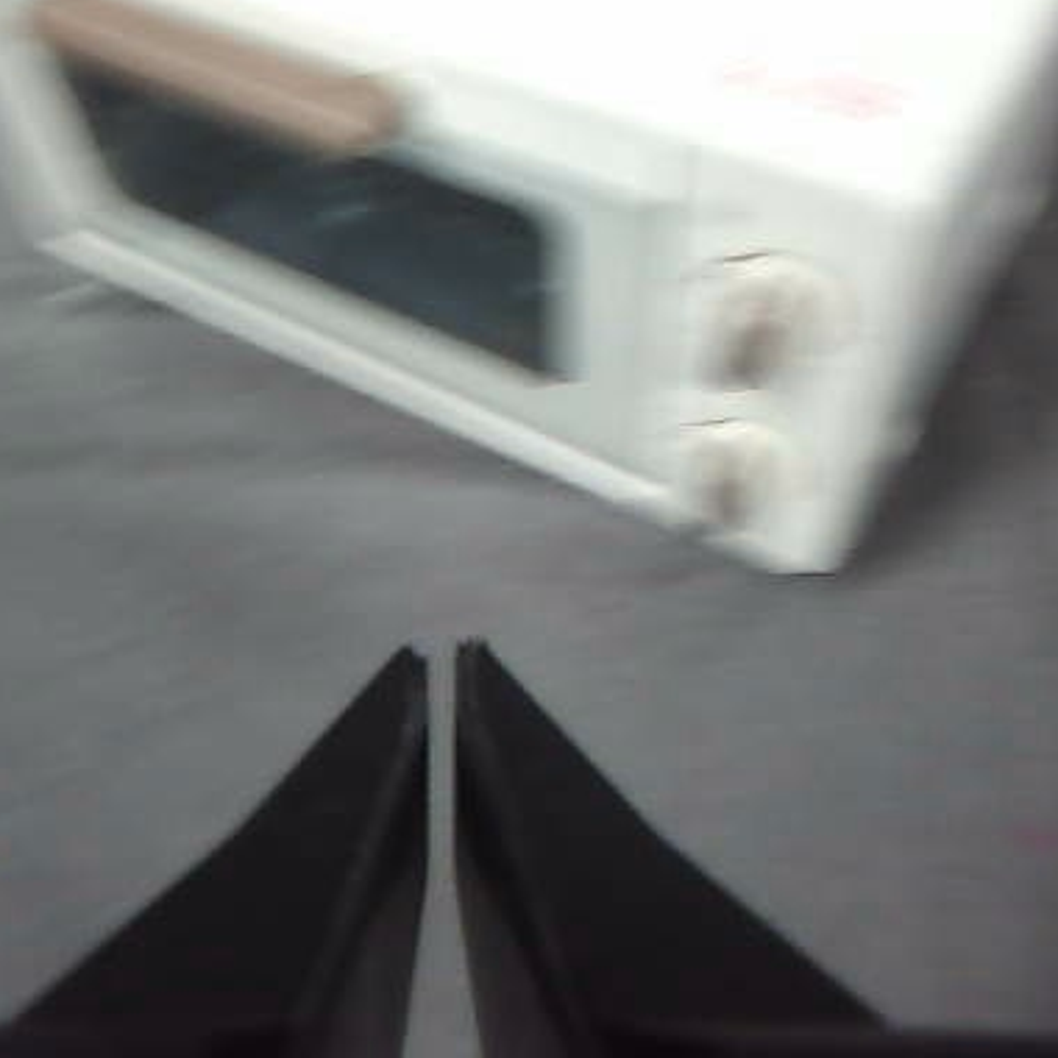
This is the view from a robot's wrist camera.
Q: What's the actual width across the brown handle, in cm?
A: 2.5 centimetres
